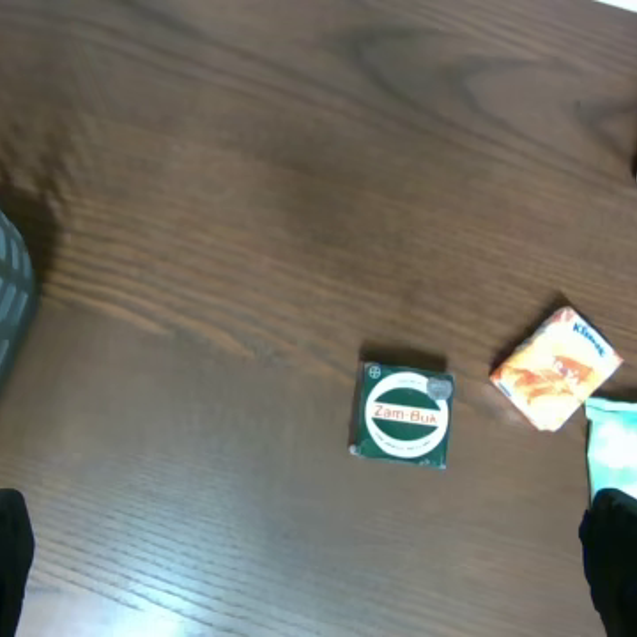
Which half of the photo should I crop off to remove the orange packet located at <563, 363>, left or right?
Right
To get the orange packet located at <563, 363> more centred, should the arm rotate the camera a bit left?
No
